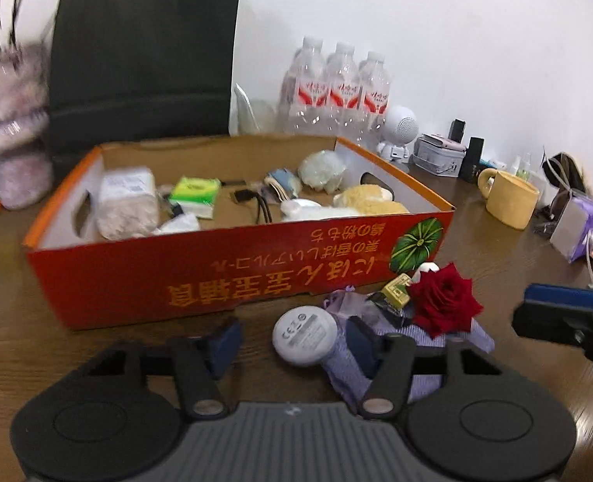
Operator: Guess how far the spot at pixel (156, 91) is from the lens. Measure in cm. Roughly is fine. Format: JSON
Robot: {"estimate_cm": 29}
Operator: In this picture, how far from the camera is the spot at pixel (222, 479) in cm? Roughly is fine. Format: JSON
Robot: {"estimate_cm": 4}
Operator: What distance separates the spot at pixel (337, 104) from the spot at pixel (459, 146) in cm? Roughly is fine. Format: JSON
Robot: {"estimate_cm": 33}
